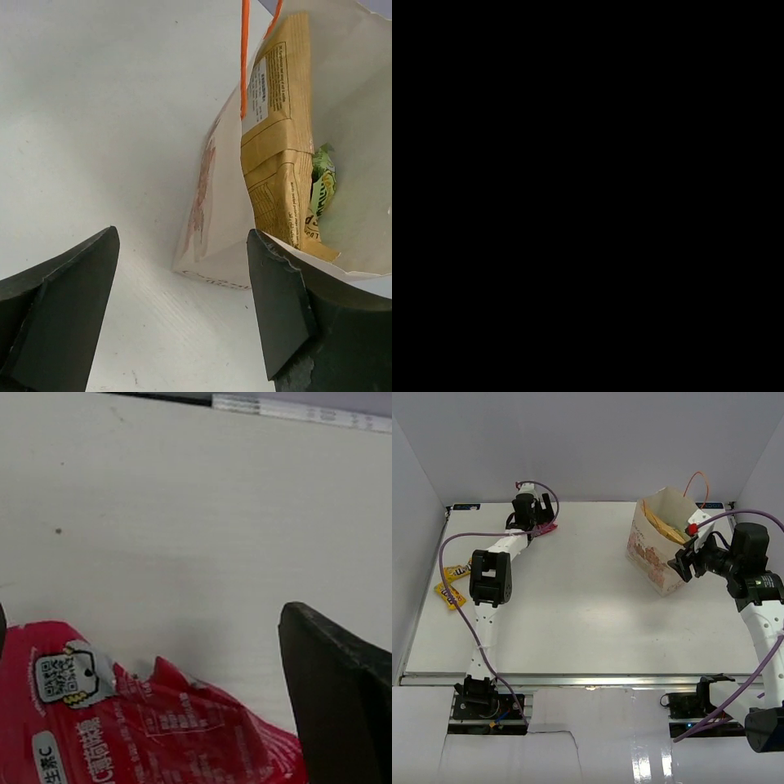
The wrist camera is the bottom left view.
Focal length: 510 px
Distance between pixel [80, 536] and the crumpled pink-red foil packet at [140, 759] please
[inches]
It comes to 3.2 in.
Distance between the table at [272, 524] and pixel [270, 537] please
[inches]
It comes to 0.2 in.
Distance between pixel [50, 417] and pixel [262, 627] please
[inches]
It comes to 4.5 in.
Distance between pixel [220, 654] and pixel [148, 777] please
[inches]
It comes to 2.2 in.
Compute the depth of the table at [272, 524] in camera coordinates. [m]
I'd estimate 0.208 m.
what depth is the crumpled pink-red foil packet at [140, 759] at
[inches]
Approximately 5.8 in.
